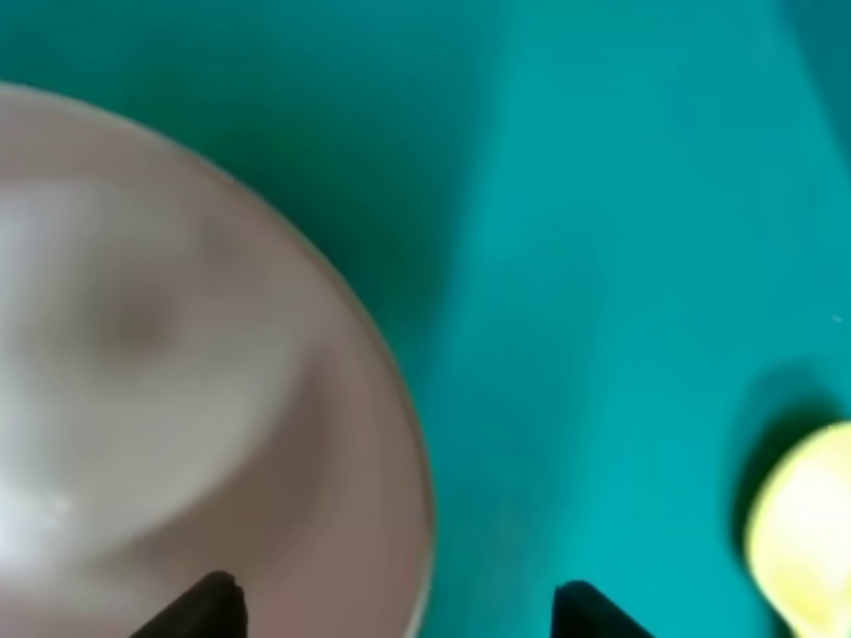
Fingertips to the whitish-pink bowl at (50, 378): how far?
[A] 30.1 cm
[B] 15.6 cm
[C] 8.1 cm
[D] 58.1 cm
C
